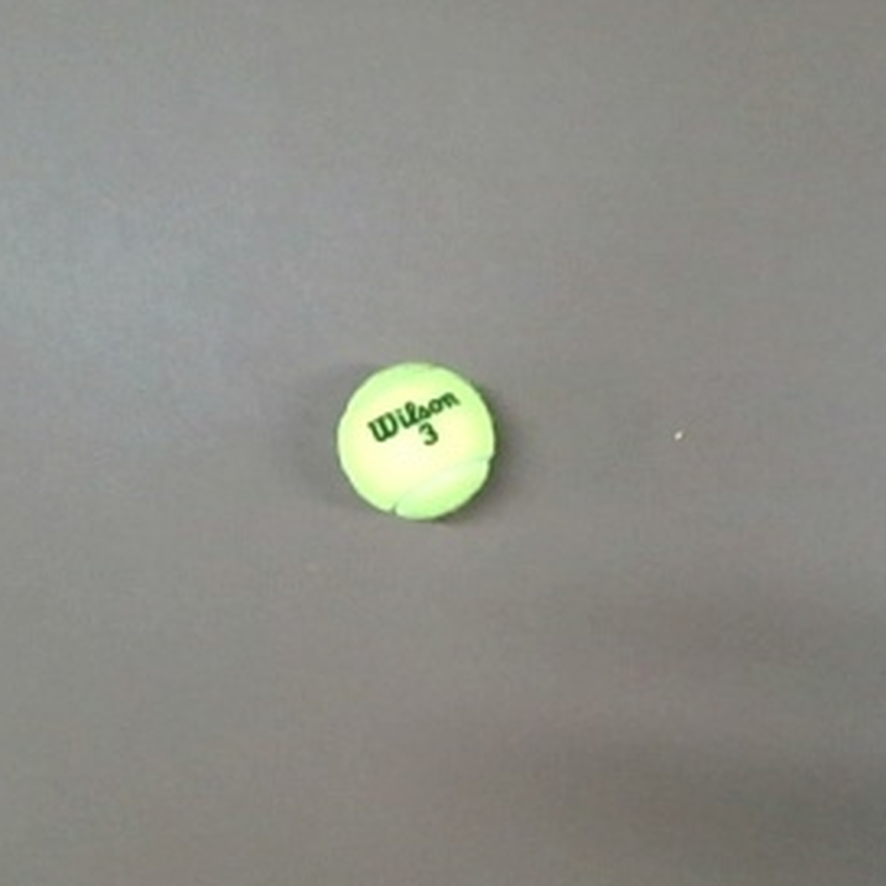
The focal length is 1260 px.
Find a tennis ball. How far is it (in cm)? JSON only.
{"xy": [413, 426], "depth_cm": 53.5}
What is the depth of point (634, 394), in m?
0.596
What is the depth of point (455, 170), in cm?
58.9
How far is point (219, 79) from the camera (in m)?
0.586
